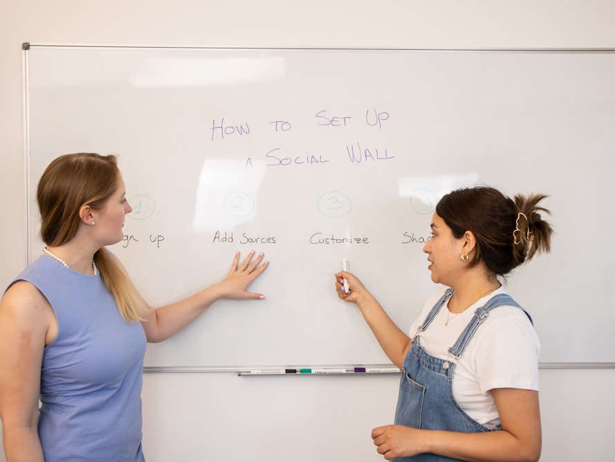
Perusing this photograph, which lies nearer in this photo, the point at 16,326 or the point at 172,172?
the point at 16,326

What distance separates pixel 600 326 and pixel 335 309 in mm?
975

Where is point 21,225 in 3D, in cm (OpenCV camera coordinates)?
(-104, -2, 170)

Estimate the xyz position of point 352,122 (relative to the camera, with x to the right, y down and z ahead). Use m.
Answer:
(0.16, -0.39, 1.72)

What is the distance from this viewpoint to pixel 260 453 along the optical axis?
1.73m

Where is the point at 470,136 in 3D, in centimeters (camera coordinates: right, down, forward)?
(59, -34, 173)

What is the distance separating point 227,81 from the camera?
5.59 ft

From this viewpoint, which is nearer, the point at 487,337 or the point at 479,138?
the point at 487,337

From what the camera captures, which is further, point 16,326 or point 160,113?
point 160,113

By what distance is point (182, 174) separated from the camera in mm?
1695

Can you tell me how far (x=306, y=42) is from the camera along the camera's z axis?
1.73m

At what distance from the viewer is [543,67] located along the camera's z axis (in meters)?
1.75

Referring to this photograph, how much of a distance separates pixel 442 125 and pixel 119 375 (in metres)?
1.34

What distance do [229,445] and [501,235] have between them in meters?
1.22

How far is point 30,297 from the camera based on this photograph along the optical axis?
1078mm

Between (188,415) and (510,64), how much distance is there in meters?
1.73

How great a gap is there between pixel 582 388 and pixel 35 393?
1.79 metres

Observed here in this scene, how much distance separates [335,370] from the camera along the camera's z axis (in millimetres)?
1707

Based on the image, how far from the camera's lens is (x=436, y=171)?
1728 millimetres

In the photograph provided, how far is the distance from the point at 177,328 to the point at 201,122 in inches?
28.6

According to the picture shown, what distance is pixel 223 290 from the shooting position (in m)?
1.63
